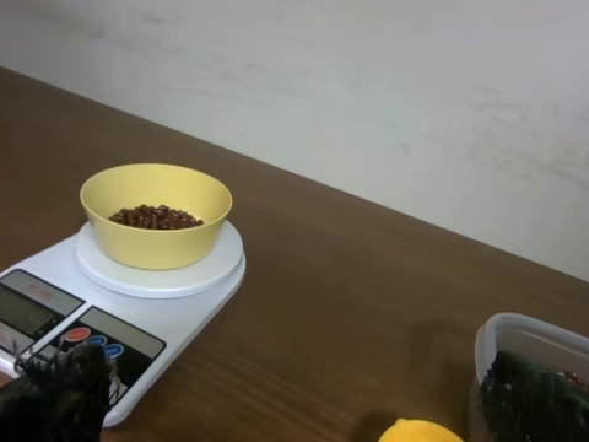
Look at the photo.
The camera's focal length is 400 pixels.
Q: Would a 600 millimeters advance of the TCP along its approach vector fall short of the bowl near [129, 186]?
A. No
B. Yes
A: A. No
Q: Looking at the image, is the bowl near [129, 186] situated on the gripper's left or right?
A. left
B. right
A: A. left
